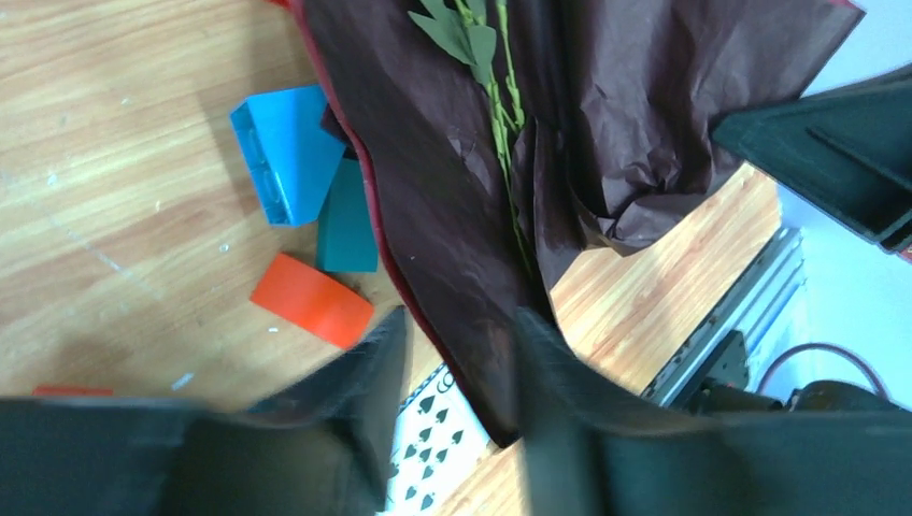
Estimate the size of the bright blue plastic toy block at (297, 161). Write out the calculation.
True span ≈ 4.6 cm
Opposite edges: (272, 92), (317, 216)
Apparent span = sqrt((317 - 272)^2 + (216 - 92)^2) = 132 px
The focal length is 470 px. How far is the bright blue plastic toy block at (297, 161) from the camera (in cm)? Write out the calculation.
Depth = focal length * true span / apparent span = 470 * 4.6 / 132 = 16.4 cm
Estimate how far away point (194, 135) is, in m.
0.177
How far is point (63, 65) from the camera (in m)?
0.153
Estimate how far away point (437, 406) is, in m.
0.256
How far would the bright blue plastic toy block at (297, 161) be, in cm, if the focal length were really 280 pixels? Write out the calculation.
Depth = focal length * true span / apparent span = 280 * 4.6 / 132 = 9.8 cm
